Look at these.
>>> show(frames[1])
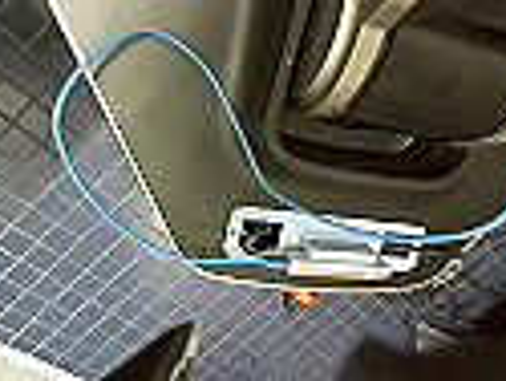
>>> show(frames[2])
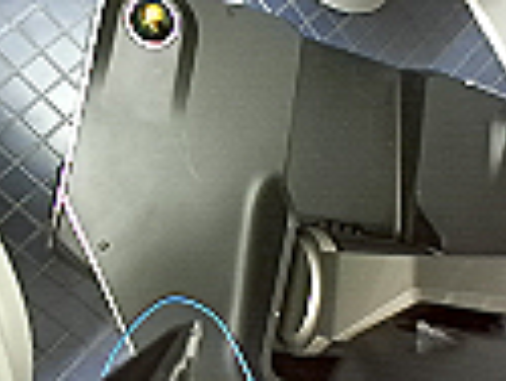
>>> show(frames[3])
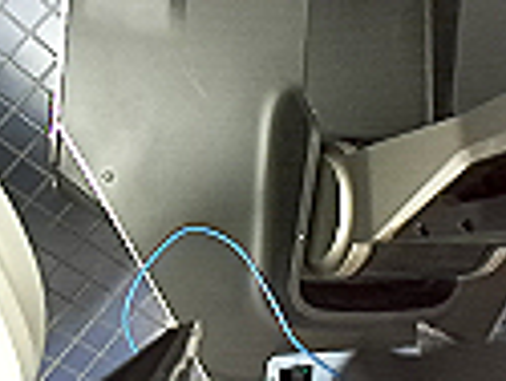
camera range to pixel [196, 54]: 34.7 cm
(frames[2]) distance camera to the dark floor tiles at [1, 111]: 58.3 cm
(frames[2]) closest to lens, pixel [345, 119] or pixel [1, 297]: pixel [1, 297]
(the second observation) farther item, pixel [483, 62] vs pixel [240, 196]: pixel [483, 62]
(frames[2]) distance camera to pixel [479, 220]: 51.3 cm
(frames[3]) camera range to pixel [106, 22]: 32.5 cm
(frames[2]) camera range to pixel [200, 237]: 38.5 cm
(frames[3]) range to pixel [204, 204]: 35.0 cm
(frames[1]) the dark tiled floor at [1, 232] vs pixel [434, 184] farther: the dark tiled floor at [1, 232]
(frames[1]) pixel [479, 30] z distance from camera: 23.8 cm
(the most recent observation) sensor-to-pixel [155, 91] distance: 33.8 cm
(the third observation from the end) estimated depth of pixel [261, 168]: 33.1 cm
